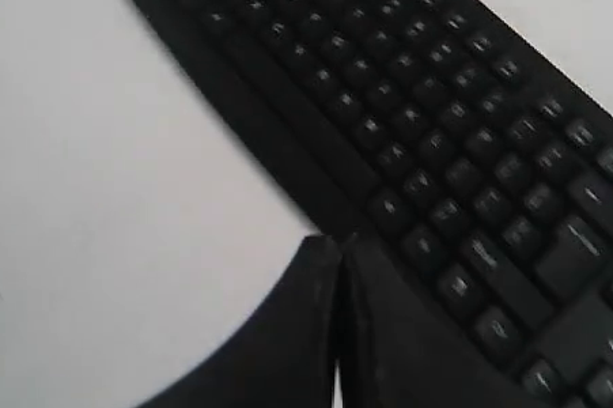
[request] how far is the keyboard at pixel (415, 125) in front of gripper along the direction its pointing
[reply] 21.5 centimeters
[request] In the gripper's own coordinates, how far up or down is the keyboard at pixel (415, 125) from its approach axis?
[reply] down: 4.1 centimeters
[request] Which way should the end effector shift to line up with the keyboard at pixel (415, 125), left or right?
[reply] right
